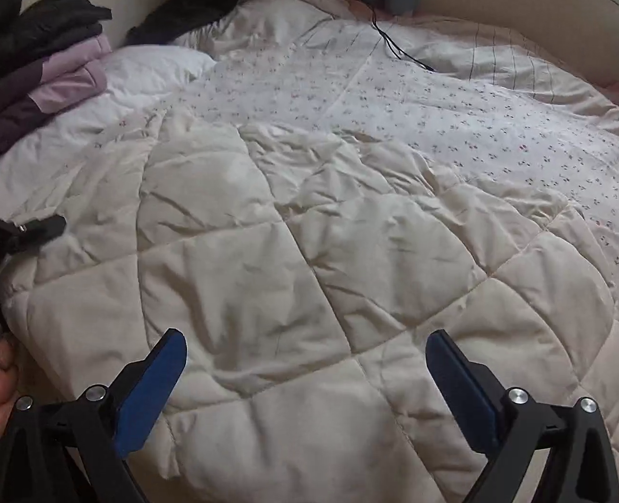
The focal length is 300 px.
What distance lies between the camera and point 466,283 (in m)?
0.174

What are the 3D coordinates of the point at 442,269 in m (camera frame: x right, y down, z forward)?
(0.089, 0.012, 0.183)

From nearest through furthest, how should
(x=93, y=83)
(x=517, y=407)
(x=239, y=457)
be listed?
(x=517, y=407) < (x=239, y=457) < (x=93, y=83)

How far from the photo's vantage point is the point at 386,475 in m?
0.102

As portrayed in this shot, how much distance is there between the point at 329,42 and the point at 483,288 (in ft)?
2.460

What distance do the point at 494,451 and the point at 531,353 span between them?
12.0 centimetres

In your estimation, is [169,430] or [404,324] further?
[404,324]

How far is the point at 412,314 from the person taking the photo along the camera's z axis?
0.532 ft

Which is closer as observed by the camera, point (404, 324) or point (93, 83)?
point (404, 324)

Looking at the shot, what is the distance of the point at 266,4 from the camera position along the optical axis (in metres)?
0.578

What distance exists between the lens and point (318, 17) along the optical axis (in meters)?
0.662

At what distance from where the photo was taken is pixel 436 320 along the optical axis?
0.158 metres

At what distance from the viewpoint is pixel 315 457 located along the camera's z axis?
4.36 inches

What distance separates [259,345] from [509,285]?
0.553 feet

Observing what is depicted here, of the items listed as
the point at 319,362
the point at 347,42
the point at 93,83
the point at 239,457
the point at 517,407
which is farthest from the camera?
the point at 347,42

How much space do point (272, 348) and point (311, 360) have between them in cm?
2.2

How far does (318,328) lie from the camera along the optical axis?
161 millimetres

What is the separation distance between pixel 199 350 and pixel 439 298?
146 mm

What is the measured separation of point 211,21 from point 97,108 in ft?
1.486

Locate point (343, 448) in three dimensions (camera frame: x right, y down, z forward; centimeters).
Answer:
(1.6, 9.1, 11.3)

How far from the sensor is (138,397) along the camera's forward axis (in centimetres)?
6.8

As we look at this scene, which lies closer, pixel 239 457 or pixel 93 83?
pixel 239 457

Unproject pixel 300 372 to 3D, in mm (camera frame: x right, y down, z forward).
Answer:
(-5, 63, 144)
